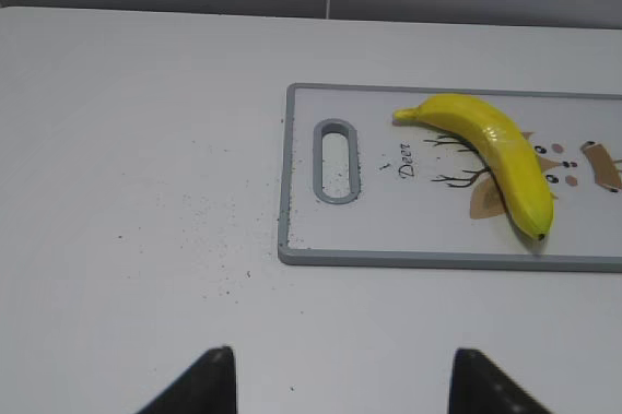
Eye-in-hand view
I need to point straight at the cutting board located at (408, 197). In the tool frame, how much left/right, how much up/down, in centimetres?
To line the gripper up with the cutting board located at (408, 197) in its own frame, it should move 5.9cm to the right and 4.8cm down.
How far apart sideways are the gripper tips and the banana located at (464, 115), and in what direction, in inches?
Something like 4.4in to the right.
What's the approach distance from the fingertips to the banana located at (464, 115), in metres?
About 0.395m along the axis.
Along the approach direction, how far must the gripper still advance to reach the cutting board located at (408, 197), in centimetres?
Something like 34.3cm.
